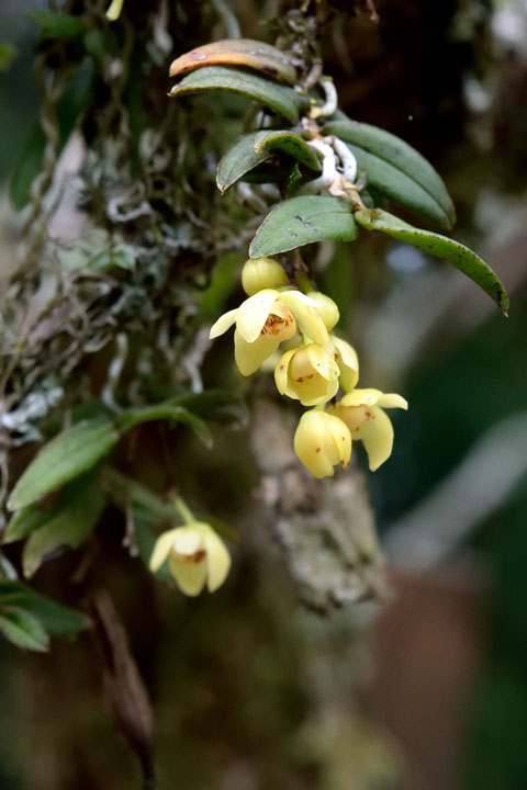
Looking through the camera, the green leaf @ x=438, y=250 is about 7 inches away.
The range from the camera to the orchid flower cluster is 7 inches.
The orchid flower cluster @ x=309, y=368 and the dried brown leaf tip @ x=237, y=58 are 2 inches apart.
